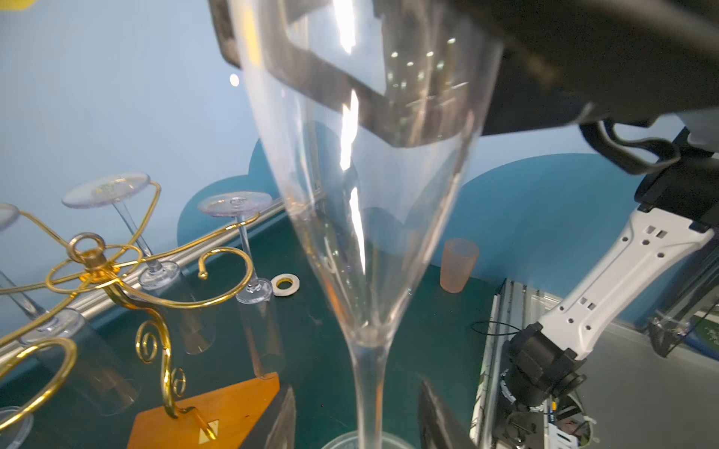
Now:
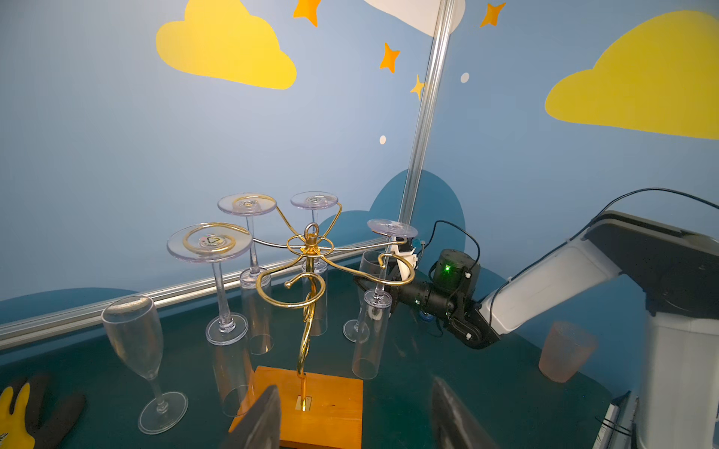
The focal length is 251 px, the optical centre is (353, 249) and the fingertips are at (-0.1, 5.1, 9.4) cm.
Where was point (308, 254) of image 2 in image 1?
[95, 284]
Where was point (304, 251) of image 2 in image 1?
[87, 281]
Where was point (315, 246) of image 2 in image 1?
[108, 267]
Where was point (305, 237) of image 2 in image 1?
[79, 258]
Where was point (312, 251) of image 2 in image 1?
[102, 276]
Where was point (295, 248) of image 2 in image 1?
[65, 281]
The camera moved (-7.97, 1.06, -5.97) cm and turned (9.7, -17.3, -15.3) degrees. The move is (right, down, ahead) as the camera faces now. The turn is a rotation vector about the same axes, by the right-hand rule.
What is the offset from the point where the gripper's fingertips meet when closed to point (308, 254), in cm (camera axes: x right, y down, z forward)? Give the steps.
Same point in image 1: (95, 284)
Lens distortion: small
With the camera's turn undone = (95, 284) rotated by (-9.7, 17.3, 15.3) degrees = (209, 268)
Disparity in x = 209 - 308 = -99 px
Pixels from centre = 209 - 353 = -144 px
Depth = (focal length * move right - pixels from centre * move ahead) / disparity = (251 * (-7.97) - (-144) * (-5.97)) / (-99) = (-2000.47 - 859.68) / (-99) = -2860.15 / (-99) = 28.9 cm
Right of the camera = (x - centre x) * depth / focal length = (308 - 353) * 28.9 / 251 = -5.2 cm
Down from the camera = (y - centre y) * depth / focal length = (254 - 249) * 28.9 / 251 = 0.6 cm
From the fingertips = (right, down, depth) - fingertips = (-5.2, 0.6, 28.9) - (-0.1, 5.1, 9.4) = (-5.1, -4.5, 19.5) cm
Between the fingers? no
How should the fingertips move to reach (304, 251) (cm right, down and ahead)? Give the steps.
Same point in image 1: (87, 281)
Lens distortion: small
With the camera's turn undone = (87, 281) rotated by (-9.7, 17.3, 15.3) degrees = (205, 264)
Disparity in x = 205 - 304 = -99 px
Pixels from centre = 205 - 353 = -148 px
Depth = (focal length * move right - pixels from centre * move ahead) / disparity = (251 * (-7.97) - (-148) * (-5.97)) / (-99) = (-2000.47 - 883.56) / (-99) = -2884.03 / (-99) = 29.1 cm
Right of the camera = (x - centre x) * depth / focal length = (304 - 353) * 29.1 / 251 = -5.7 cm
Down from the camera = (y - centre y) * depth / focal length = (251 - 249) * 29.1 / 251 = 0.2 cm
From the fingertips = (right, down, depth) - fingertips = (-5.7, 0.2, 29.1) - (-0.1, 5.1, 9.4) = (-5.6, -4.9, 19.7) cm
Between the fingers? no
